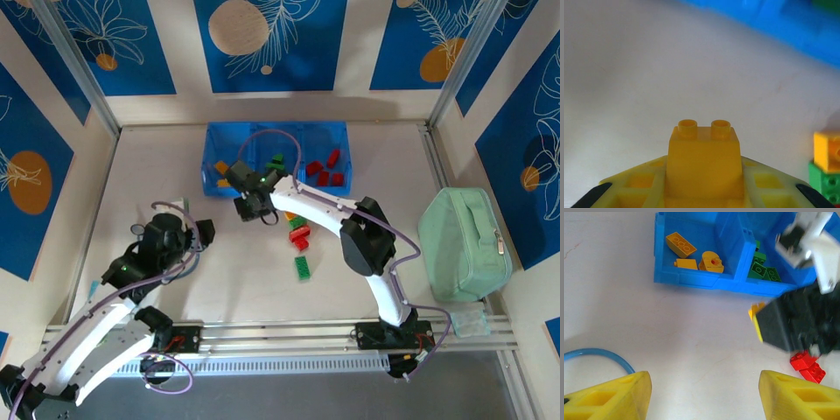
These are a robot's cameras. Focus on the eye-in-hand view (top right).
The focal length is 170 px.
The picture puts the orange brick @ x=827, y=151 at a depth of 5.8 inches.
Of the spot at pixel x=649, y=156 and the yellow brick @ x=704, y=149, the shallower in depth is the yellow brick @ x=704, y=149.
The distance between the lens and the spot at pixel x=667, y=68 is 6.8 inches.
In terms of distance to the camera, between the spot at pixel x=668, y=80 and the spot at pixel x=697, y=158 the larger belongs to the spot at pixel x=668, y=80.
